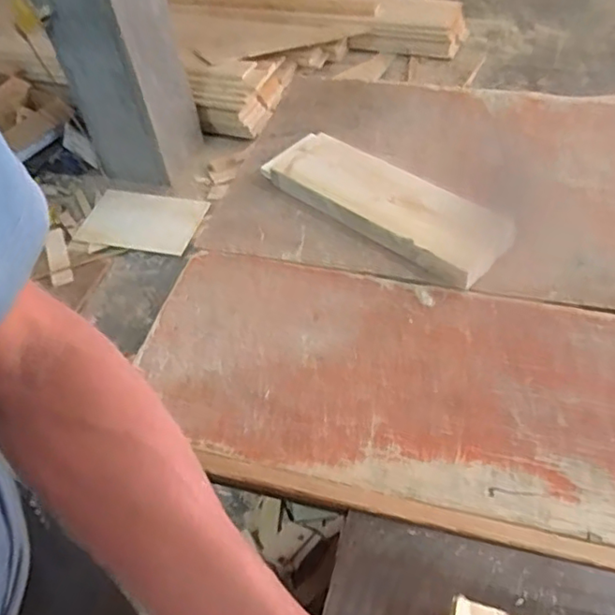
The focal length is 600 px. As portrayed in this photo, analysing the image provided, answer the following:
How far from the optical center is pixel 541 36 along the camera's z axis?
2320mm

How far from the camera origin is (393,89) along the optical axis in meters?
0.89

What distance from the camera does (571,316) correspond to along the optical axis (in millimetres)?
595

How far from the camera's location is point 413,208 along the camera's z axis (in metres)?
0.69

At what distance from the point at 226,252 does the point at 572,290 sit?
0.38 m

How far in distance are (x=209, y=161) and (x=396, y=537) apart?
5.957 feet

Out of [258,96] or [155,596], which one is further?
[258,96]

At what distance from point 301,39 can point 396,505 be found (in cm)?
226.5

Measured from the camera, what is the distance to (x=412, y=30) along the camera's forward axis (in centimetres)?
233.0

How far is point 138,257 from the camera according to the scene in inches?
74.64

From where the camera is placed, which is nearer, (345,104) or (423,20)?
(345,104)

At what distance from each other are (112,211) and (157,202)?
167 millimetres

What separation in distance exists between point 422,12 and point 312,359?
2.15 metres

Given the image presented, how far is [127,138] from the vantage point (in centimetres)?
193.7

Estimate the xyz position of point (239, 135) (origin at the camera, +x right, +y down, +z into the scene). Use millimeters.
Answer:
(-239, -605, 2178)

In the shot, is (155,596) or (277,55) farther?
(277,55)

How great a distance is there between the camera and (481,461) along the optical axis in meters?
0.50

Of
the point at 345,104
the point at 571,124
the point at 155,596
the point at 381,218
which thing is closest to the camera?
the point at 155,596

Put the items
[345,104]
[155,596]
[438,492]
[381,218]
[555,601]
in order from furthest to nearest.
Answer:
1. [345,104]
2. [381,218]
3. [438,492]
4. [555,601]
5. [155,596]

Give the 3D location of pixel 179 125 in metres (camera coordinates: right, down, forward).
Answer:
(-0.423, -0.599, 2.056)

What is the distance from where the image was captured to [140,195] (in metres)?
2.09

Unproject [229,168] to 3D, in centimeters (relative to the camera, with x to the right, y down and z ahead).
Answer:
(-26.1, -46.5, 208.0)

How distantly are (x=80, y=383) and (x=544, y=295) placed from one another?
47.1 centimetres
